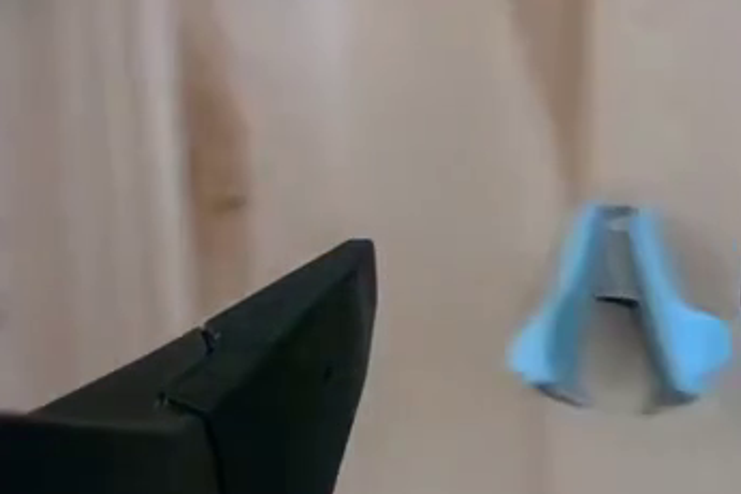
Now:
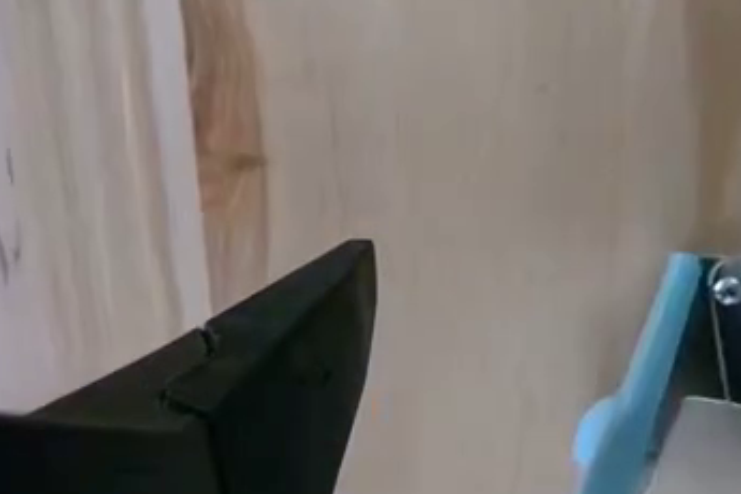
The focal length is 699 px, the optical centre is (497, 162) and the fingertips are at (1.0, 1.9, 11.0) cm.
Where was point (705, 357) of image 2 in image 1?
[602, 270]
